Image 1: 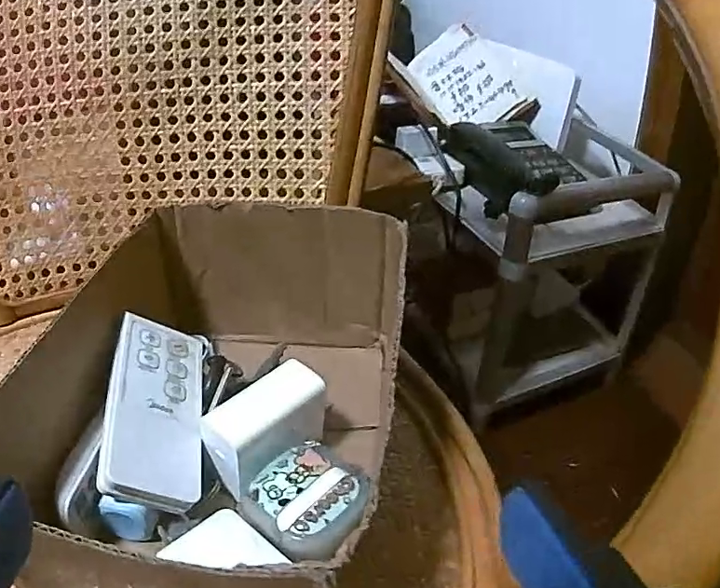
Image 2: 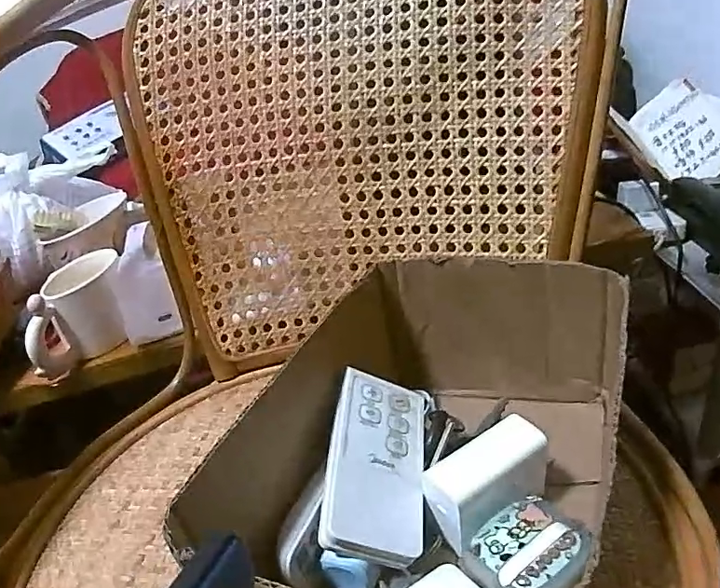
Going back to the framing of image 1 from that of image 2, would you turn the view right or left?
right
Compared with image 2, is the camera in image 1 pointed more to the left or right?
right
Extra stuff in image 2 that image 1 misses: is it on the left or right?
left
